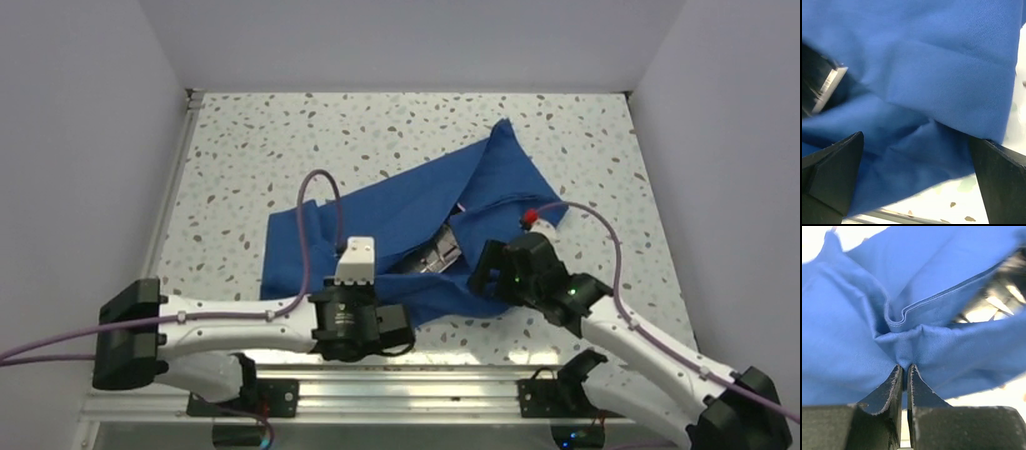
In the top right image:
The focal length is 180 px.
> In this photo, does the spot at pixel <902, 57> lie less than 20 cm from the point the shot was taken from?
yep
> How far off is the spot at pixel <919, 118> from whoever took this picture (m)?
The spot at pixel <919, 118> sits about 0.15 m away.
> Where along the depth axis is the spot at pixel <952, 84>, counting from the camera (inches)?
Somewhere near 5 in.
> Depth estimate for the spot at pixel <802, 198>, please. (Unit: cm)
The camera is 7 cm from the spot at pixel <802, 198>.
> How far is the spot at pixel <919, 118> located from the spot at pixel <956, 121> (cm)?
I get 3 cm.
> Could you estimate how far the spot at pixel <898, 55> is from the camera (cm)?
That's 14 cm.
